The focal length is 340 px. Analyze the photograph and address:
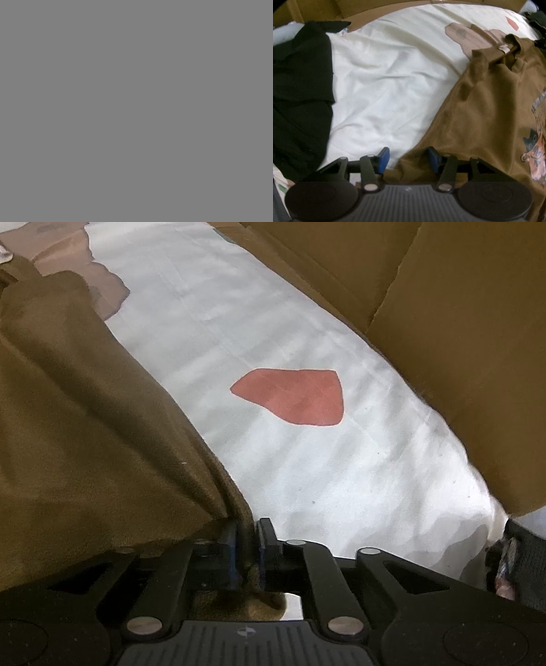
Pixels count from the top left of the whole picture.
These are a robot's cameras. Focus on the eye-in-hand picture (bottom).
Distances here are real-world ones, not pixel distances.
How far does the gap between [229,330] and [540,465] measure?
263 millimetres

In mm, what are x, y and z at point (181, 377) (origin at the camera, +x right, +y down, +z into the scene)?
(-53, -39, 192)

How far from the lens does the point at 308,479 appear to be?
186mm

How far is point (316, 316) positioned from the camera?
10.73 inches

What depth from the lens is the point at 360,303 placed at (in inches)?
11.89

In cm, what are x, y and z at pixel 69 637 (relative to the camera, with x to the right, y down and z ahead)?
(-3.5, 3.4, 4.5)

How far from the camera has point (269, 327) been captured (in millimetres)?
242

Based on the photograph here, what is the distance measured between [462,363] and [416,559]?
0.162m

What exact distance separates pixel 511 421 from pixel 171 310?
270mm

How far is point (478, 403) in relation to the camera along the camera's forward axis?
0.244 metres

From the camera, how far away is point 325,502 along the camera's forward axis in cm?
18.3

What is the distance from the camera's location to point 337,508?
0.183 m

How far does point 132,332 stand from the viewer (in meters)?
0.196

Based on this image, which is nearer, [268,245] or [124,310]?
[124,310]

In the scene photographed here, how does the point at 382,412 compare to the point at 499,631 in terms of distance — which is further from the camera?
the point at 382,412

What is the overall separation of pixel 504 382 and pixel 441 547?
138mm
